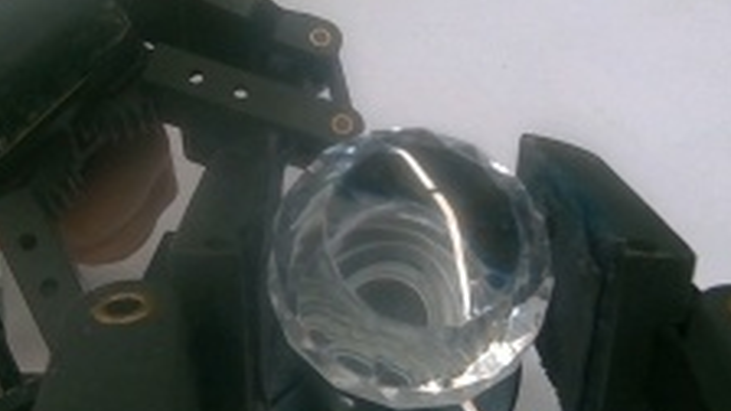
Question: Width of the crystal ball at 406,282 greater than 2.2 inches? Yes or no?
Answer: No

Question: Compute the depth of the crystal ball at 406,282 in camera coordinates.
Answer: 3.4 inches

